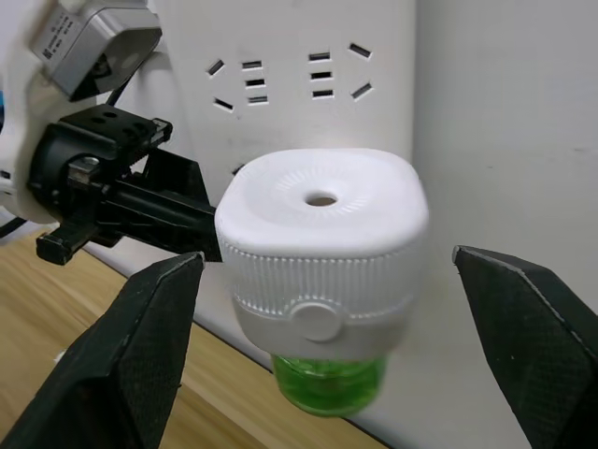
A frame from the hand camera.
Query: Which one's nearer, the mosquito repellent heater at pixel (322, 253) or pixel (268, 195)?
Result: the mosquito repellent heater at pixel (322, 253)
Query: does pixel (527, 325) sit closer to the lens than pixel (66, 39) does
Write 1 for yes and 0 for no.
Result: 1
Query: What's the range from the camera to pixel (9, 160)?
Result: 14.3 cm
